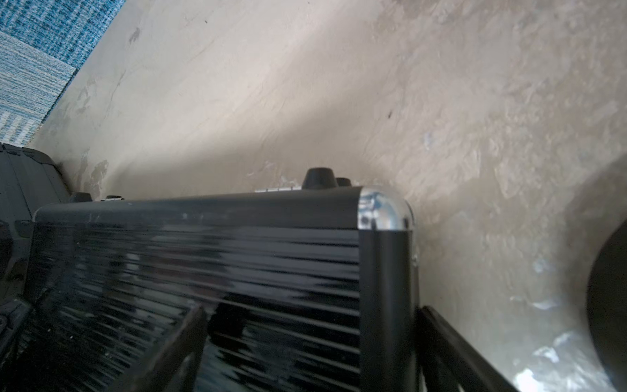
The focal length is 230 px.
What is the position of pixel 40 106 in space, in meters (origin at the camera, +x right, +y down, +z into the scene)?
(-0.468, -0.144, 0.395)

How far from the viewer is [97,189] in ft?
0.93

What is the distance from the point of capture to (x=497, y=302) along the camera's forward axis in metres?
0.12

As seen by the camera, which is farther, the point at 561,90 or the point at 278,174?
the point at 278,174

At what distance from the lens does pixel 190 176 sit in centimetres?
21.6

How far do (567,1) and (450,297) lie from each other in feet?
0.49

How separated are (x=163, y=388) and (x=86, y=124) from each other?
15.47 inches

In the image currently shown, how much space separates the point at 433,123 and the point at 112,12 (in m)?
0.47

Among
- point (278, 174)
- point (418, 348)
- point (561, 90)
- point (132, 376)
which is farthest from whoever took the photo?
point (278, 174)

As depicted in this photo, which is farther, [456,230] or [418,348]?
[456,230]

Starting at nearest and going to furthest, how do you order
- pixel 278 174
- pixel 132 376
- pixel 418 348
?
1. pixel 132 376
2. pixel 418 348
3. pixel 278 174

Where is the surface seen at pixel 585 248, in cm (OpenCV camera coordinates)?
(11.9, 2.1, 10.4)

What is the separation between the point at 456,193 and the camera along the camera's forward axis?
0.13 meters

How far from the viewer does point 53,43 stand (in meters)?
0.34

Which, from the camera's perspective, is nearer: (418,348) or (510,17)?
(418,348)

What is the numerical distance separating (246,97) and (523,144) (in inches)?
7.36

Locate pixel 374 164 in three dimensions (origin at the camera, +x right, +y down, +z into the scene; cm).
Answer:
(3.8, -1.8, 14.6)

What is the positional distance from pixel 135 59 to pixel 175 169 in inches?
6.46

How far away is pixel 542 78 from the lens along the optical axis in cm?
11.6

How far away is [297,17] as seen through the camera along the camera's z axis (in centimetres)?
18.4

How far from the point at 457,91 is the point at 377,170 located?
0.06 m

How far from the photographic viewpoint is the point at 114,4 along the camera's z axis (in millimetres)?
332

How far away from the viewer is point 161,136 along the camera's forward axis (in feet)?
0.79
